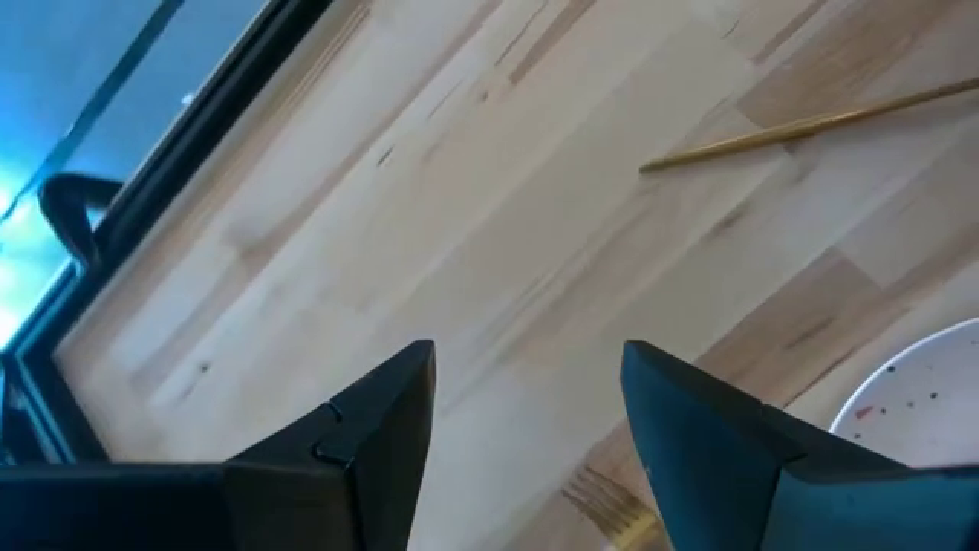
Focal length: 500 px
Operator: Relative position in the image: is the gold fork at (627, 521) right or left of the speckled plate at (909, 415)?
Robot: Left
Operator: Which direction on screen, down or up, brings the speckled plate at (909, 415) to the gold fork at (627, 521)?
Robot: Down
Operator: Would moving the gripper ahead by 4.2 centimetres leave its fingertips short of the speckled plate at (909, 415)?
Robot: Yes
